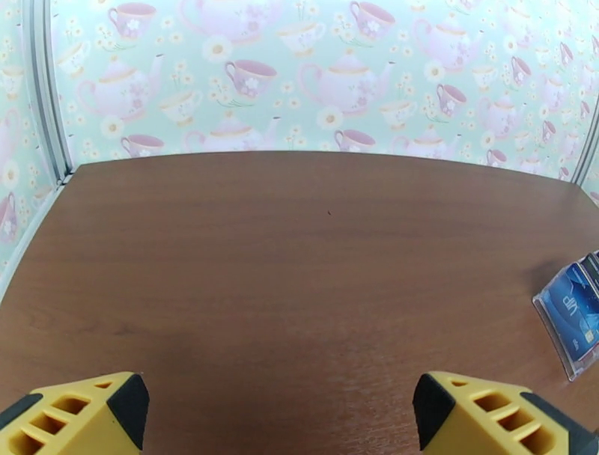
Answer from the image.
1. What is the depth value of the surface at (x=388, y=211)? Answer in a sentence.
Its depth is about 325 mm.
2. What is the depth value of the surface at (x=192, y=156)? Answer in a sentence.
Its depth is about 385 mm.
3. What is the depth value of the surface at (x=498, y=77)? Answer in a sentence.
Its depth is about 391 mm.
